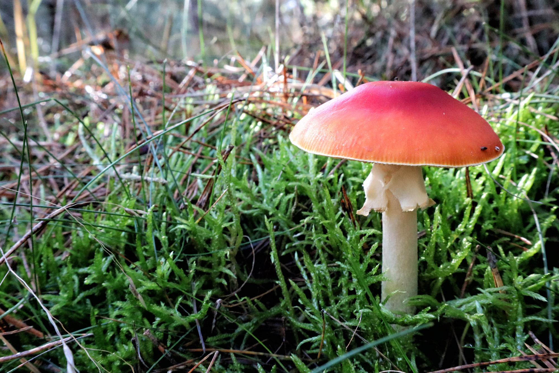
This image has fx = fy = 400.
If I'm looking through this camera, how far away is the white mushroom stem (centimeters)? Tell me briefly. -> 21.8 cm.
